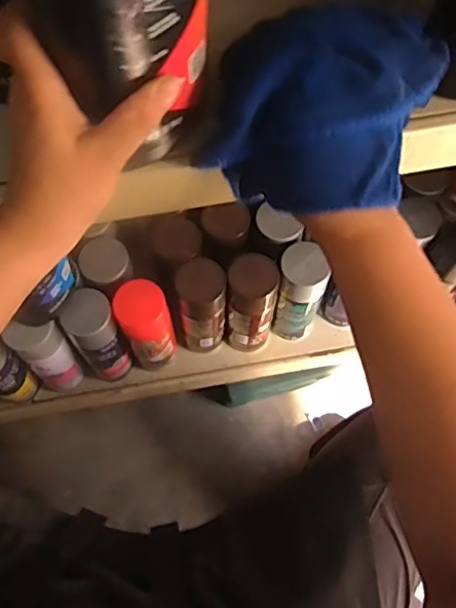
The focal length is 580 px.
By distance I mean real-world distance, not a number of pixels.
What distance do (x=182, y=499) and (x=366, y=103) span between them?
77.5 cm

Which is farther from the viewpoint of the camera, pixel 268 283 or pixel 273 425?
pixel 273 425

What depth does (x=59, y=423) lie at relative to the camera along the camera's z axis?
91.3 centimetres

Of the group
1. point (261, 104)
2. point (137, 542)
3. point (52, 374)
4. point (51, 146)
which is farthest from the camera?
point (52, 374)

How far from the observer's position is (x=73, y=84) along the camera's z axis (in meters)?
0.30

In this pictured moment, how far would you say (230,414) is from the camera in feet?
3.21

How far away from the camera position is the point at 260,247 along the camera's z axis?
73.8cm

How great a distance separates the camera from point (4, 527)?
555mm

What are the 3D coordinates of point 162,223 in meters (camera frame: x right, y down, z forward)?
(-0.082, -0.101, 0.718)

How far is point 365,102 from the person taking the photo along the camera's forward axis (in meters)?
0.31

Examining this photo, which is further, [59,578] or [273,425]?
[273,425]

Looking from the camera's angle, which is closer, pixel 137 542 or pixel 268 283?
pixel 137 542

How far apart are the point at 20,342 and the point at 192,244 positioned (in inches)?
9.43

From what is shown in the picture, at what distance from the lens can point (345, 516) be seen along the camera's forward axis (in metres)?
0.50

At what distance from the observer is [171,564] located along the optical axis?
55.4cm

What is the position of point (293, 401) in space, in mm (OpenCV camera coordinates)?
(111, 166, 994)

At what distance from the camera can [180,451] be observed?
0.96 meters

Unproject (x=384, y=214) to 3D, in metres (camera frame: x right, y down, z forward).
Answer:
(0.088, -0.051, 0.329)

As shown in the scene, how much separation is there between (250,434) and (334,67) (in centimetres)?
75.3

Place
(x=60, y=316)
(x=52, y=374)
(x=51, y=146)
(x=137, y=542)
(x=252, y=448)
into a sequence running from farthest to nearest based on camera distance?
(x=252, y=448) → (x=52, y=374) → (x=60, y=316) → (x=137, y=542) → (x=51, y=146)

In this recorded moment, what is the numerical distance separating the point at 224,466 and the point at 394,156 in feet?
2.38

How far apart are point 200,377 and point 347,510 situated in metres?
0.41

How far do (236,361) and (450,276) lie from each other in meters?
0.32
